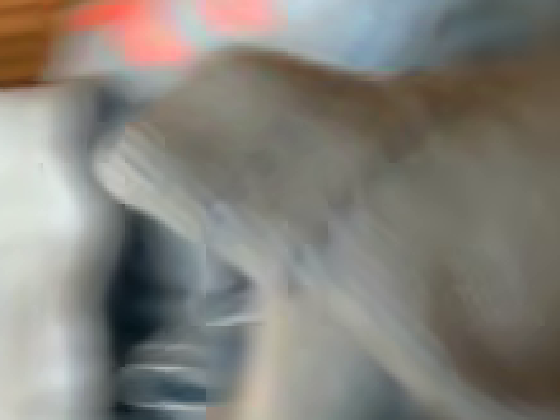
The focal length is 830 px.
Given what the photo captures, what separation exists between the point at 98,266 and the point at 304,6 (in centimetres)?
9.5

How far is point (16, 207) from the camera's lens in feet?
0.820

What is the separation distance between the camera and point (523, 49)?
19.3 cm

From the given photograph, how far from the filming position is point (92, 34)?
9.75 inches

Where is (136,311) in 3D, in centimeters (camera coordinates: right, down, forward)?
(-4.4, 3.1, 24.9)

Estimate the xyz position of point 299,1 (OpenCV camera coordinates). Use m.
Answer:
(0.005, -0.052, 0.213)

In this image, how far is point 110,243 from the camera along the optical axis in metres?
0.241

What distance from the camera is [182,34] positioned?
0.758 ft

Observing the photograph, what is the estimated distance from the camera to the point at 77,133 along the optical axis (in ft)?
0.781

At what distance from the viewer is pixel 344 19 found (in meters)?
0.209

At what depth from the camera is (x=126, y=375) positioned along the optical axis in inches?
10.02

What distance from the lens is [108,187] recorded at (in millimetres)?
231

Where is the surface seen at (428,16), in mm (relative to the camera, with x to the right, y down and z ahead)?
(36, -46, 202)
